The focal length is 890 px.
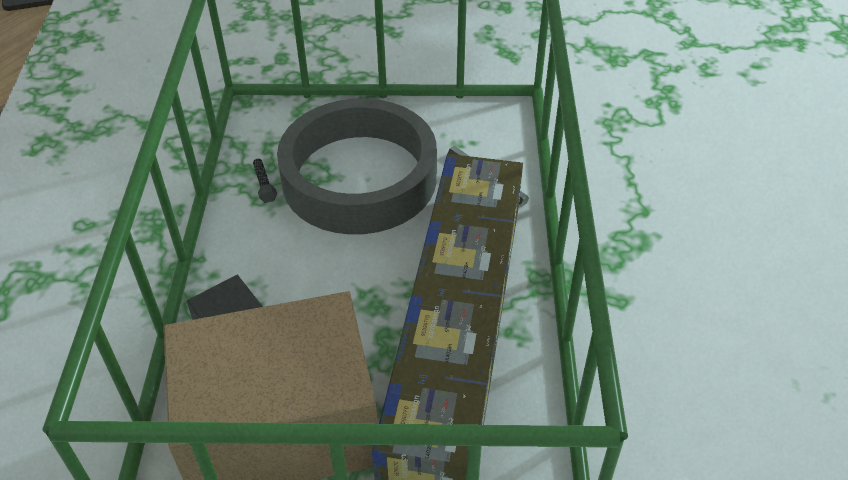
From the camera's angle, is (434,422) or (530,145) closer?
(434,422)

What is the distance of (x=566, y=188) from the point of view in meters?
0.438

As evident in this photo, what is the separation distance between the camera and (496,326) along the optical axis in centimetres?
41.8

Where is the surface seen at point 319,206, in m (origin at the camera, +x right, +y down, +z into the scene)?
(-0.059, -0.019, 0.496)

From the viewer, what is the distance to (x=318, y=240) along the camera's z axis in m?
0.504

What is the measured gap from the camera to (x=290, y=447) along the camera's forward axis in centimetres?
37.8

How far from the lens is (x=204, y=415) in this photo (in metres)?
0.366

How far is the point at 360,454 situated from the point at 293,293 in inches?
4.49

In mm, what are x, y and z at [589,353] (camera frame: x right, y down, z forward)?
(68, 47, 367)

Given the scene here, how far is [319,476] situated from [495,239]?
5.75 inches

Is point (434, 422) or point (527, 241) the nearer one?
point (434, 422)

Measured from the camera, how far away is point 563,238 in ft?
1.523

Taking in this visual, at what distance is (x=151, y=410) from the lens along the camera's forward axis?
422 millimetres

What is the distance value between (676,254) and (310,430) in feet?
0.857

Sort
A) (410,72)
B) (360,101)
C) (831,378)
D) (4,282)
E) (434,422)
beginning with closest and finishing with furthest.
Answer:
(434,422), (831,378), (4,282), (360,101), (410,72)

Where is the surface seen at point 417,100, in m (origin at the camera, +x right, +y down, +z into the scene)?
(-0.004, -0.093, 0.589)

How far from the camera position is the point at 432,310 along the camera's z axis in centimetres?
42.3

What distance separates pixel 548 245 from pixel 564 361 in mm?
80

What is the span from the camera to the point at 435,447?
374mm

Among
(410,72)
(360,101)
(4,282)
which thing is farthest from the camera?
(410,72)

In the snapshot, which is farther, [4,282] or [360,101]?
[360,101]

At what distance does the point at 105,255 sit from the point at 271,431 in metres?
0.117

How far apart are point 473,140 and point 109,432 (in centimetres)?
31.3
